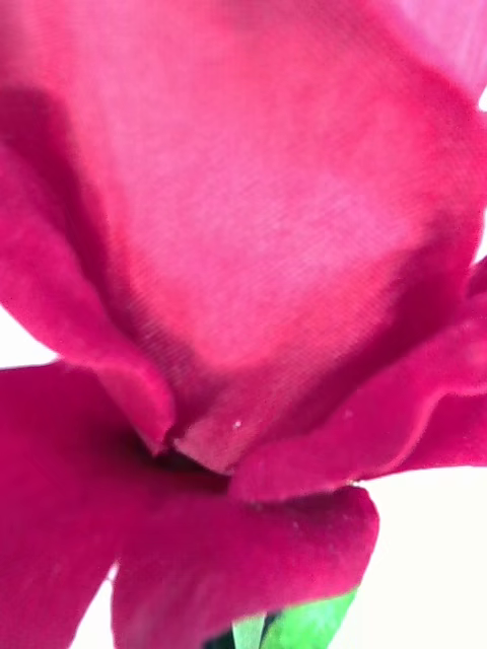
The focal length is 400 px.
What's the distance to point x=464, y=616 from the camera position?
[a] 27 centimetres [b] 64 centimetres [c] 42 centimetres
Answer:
a
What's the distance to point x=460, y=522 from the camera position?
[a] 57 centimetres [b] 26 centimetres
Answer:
b
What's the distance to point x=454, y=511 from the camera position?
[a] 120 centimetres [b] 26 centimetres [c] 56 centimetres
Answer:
b
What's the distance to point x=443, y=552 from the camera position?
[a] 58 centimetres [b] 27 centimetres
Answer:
b
